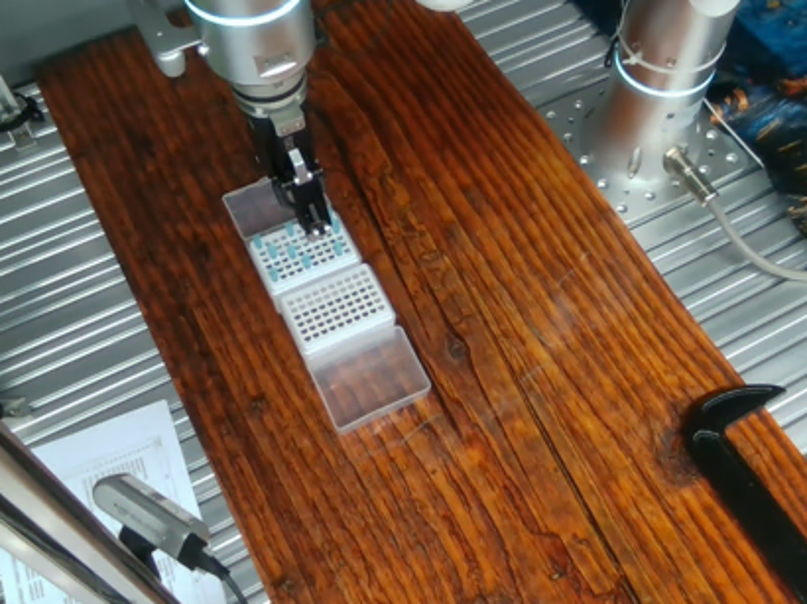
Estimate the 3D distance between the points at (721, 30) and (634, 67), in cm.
10.9
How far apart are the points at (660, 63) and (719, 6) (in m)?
0.099
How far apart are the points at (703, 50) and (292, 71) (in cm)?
51.7
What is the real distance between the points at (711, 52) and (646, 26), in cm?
8.6
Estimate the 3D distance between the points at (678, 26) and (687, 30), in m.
0.012
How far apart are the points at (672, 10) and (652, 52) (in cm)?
6.6
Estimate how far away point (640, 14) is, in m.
1.042
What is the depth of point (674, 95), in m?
1.108
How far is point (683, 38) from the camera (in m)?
1.028
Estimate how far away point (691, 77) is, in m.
1.086
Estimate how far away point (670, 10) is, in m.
1.004
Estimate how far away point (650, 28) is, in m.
1.039
